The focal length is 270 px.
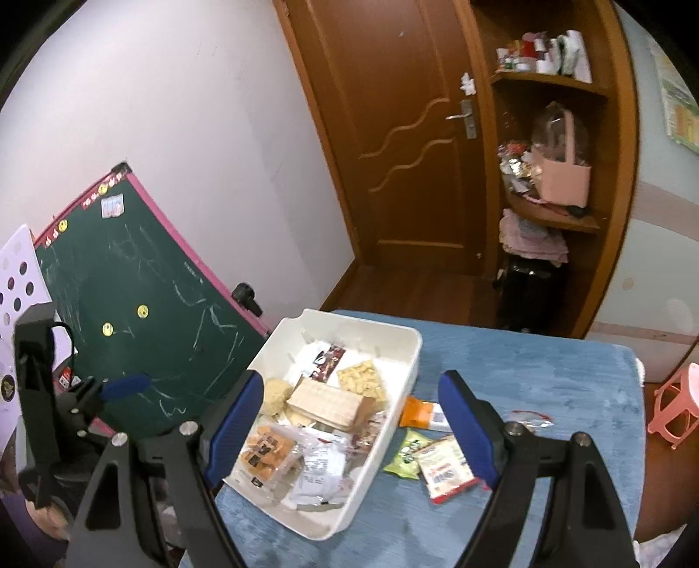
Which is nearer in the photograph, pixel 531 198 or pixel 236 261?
pixel 531 198

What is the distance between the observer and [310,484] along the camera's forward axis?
0.275 metres

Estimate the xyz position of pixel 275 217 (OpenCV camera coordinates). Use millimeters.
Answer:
(-334, -373, 1124)

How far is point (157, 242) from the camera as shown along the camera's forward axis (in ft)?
1.744

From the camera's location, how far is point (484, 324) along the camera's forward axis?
1240 millimetres

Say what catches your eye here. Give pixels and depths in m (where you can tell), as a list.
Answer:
- white bin (408, 349)
- red-and-white packet (446, 469): 0.269 m
- green packet (406, 455): 0.315 m
- wafer pack (327, 404): 0.371 m
- pink stool (676, 411)

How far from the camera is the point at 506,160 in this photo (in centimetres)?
84.9

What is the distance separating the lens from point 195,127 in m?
0.671

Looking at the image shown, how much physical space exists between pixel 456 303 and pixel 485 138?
0.879 metres

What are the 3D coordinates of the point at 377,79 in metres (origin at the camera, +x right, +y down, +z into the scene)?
(0.131, -1.051, 0.942)

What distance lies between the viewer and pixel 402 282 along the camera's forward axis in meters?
1.626

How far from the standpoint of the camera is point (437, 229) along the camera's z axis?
1.415 m

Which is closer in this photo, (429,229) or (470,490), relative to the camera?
(470,490)

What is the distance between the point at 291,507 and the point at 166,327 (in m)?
0.497

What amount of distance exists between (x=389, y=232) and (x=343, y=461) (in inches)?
56.88

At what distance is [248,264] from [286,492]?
0.912m

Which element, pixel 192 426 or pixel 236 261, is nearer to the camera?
pixel 192 426

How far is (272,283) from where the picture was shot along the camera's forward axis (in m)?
1.172
